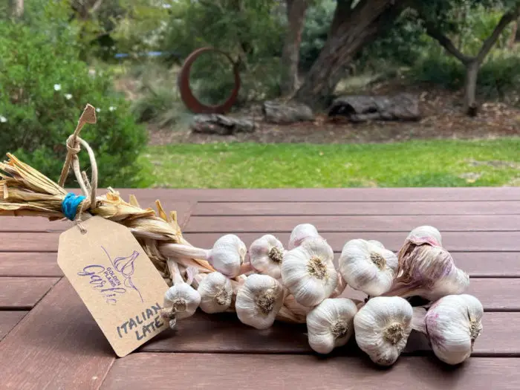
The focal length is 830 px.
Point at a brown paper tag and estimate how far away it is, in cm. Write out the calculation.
Position in the image: (114, 282)
Endpoints: (82, 223), (147, 340)
Apparent size = sqrt((147 - 82)^2 + (340 - 223)^2) = 134 px
Actual size: about 10.7 cm
Distance = focal length * actual size / apparent size = 830 * 10.7 / 134 = 66.3 cm
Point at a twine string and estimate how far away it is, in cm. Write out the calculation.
Position in the image: (82, 177)
Endpoints: (82, 232), (88, 104)
Apparent size = sqrt((88 - 82)^2 + (232 - 104)^2) = 128 px
Actual size: about 10.2 cm
Distance = focal length * actual size / apparent size = 830 * 10.2 / 128 = 66.1 cm
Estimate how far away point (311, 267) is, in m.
0.616
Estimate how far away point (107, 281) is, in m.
0.656
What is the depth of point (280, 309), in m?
0.649
